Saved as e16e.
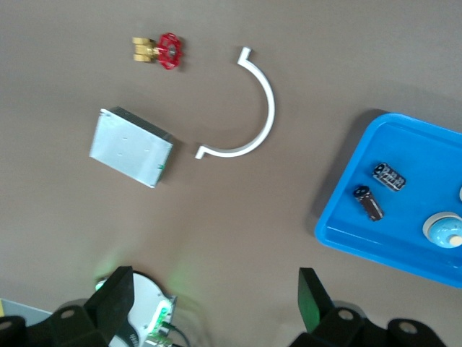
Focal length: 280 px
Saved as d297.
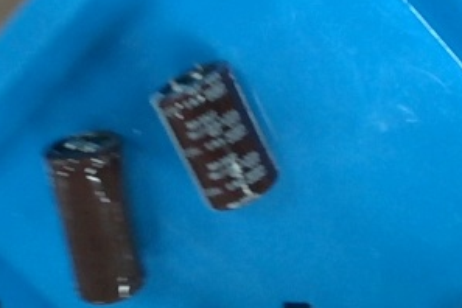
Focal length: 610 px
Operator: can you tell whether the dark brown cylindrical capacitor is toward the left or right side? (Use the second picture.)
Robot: Left
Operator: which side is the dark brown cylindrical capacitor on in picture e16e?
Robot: Right
